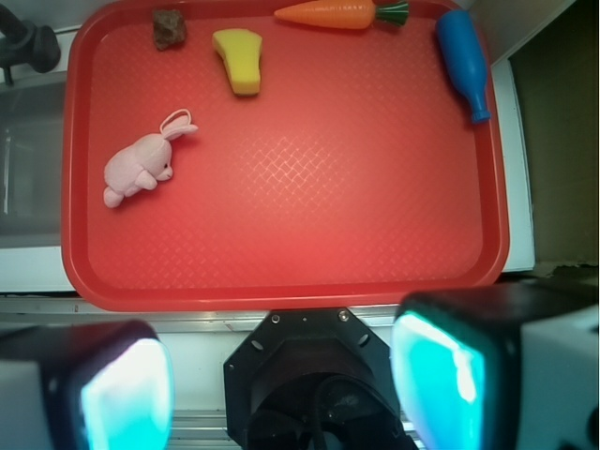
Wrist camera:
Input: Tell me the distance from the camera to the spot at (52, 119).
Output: 29.5 centimetres.
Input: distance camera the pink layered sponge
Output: Not in the image.
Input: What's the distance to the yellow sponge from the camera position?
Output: 27.0 centimetres.
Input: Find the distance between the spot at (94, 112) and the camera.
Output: 28.7 centimetres.
